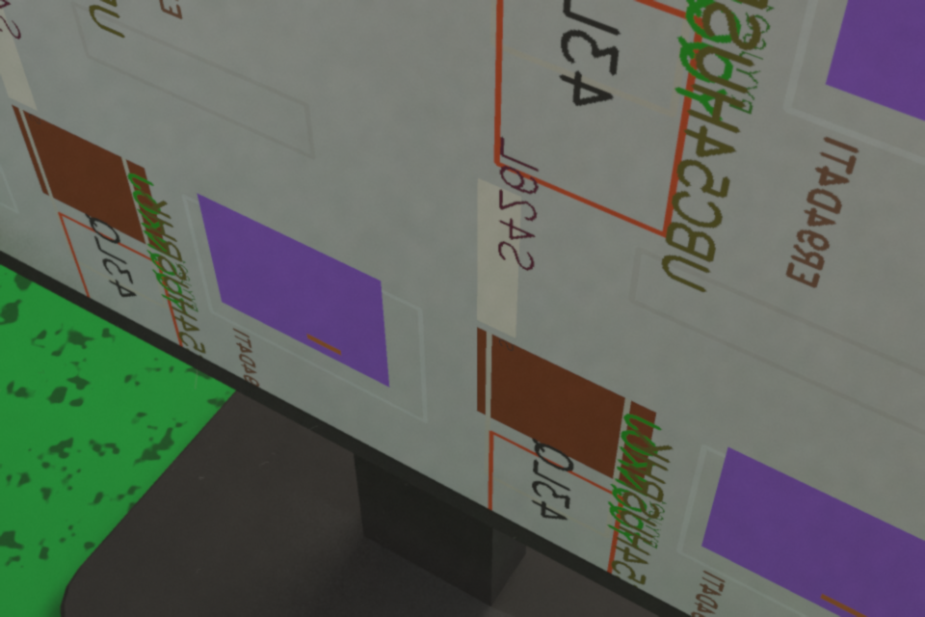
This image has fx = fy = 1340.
So how far away from us is the spot at pixel (728,337) in this picture in millimetres? Use a full sentence. Answer: The estimated depth of the spot at pixel (728,337) from the camera is 289 millimeters.
Between the spot at pixel (891,528) and the spot at pixel (63,389), which is further from where the shot was taken? Use a full sentence. Answer: Of the spot at pixel (63,389) and the spot at pixel (891,528), the more distant from the viewpoint is the spot at pixel (63,389).
How far from the camera would you say the spot at pixel (441,522) is in millimetres? Use a full sentence. Answer: From the viewpoint of this photo, the spot at pixel (441,522) is 452 millimeters away.
Looking at this photo, what's the depth of the spot at pixel (639,164) in millimetres? Use a full sentence. Answer: Along the camera's viewing axis, the spot at pixel (639,164) is 267 millimeters out.
Which of these is closer to the viewer: the spot at pixel (268,531) or the spot at pixel (784,341)? Use a full sentence. Answer: Weighing the spot at pixel (268,531) against the spot at pixel (784,341) for camera distance, the nearer is the spot at pixel (784,341).
